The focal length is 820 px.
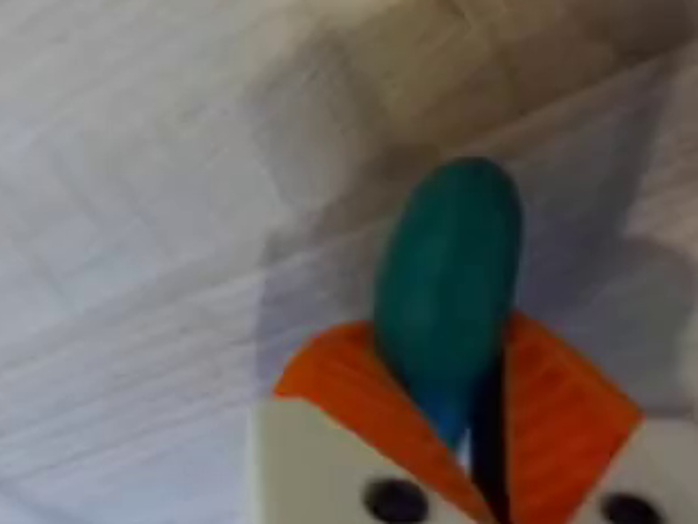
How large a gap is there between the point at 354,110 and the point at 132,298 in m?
0.08

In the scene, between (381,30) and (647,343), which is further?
(647,343)

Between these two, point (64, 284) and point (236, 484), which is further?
point (236, 484)

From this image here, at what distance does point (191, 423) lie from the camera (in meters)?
0.23

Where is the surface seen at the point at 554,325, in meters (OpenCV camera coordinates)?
(0.052, 0.017, 0.223)

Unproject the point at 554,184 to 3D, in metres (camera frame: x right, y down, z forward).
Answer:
(0.048, -0.018, 0.209)

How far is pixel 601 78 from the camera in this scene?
199 millimetres

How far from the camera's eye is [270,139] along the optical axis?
0.20 metres

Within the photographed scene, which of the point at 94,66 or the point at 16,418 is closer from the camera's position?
the point at 94,66

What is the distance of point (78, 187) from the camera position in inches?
8.19

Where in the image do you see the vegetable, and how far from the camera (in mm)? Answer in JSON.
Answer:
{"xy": [449, 289], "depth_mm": 188}

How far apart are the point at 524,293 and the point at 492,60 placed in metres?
0.06

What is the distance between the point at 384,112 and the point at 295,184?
0.03 meters

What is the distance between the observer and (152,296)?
8.65 inches

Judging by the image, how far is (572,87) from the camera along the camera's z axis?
200 millimetres

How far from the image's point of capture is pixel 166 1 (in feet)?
0.63

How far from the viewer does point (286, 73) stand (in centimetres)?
19.8
